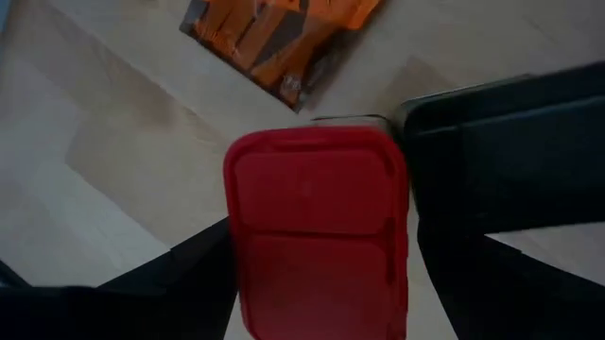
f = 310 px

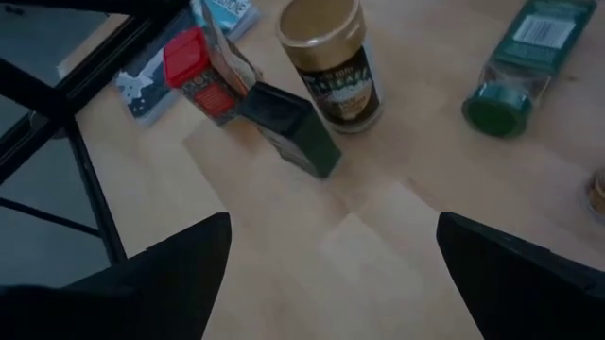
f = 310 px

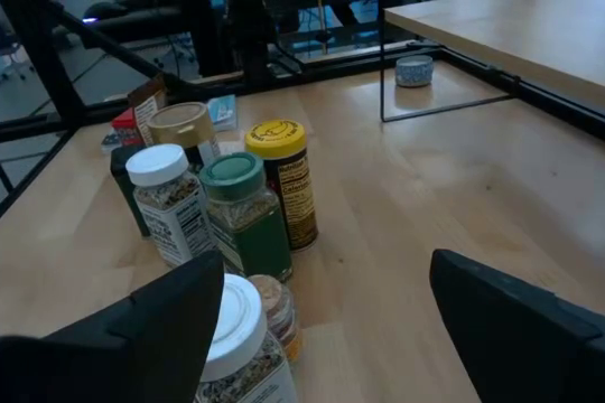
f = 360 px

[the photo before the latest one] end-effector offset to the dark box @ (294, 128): 0.017 meters left; 0.009 meters up; 0.114 meters forward
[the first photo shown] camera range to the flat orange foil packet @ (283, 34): 0.129 meters
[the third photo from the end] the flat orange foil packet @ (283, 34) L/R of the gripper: left
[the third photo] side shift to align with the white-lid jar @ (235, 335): 0.031 meters left
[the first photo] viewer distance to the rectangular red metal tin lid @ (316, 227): 0.080 meters
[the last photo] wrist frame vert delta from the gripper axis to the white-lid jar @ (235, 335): 0.038 meters down
